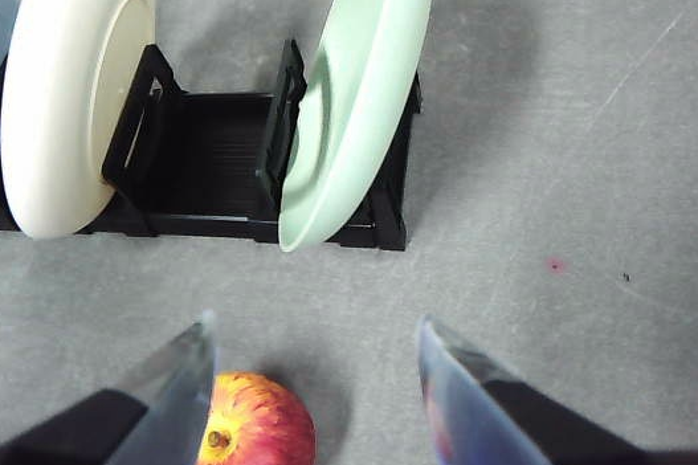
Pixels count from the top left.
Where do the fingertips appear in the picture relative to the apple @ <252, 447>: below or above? Above.
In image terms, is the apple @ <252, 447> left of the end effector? Yep.
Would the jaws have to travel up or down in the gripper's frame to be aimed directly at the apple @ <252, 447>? Down.
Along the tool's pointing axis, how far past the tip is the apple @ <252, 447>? Roughly 112 mm.
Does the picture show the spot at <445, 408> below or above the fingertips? Below.
